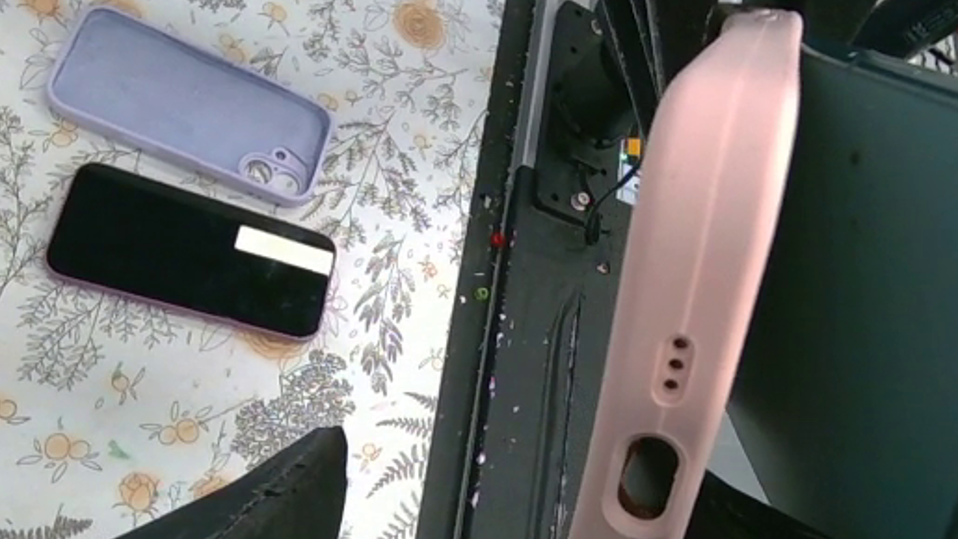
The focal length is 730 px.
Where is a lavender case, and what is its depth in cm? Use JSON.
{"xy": [125, 78], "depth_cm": 41.6}
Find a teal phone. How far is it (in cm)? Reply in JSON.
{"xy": [910, 385], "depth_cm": 8.0}
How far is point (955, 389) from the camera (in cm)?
7.3
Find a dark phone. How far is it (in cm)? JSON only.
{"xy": [149, 240], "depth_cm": 39.6}
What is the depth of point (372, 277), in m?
0.463
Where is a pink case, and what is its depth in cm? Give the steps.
Pixel: (720, 142)
Edge pixels: (614, 321), (741, 349)
Apparent span = sqrt((741 - 614)^2 + (349 - 321)^2) = 130 px
Real span: about 1.3 cm
Distance = focal length * real span / apparent span = 730 * 1.3 / 130 = 7.3 cm
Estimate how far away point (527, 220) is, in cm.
53.1
